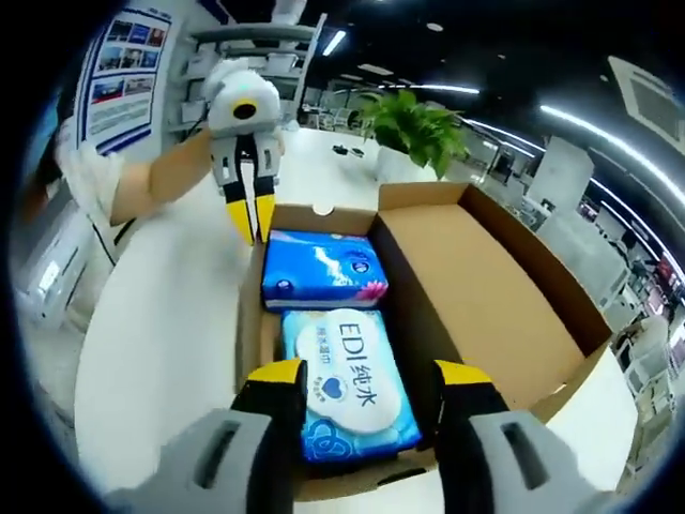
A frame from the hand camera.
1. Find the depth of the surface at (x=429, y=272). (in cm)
22.3 cm
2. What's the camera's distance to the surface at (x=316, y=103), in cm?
484.4 cm
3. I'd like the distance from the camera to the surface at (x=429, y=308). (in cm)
19.3 cm
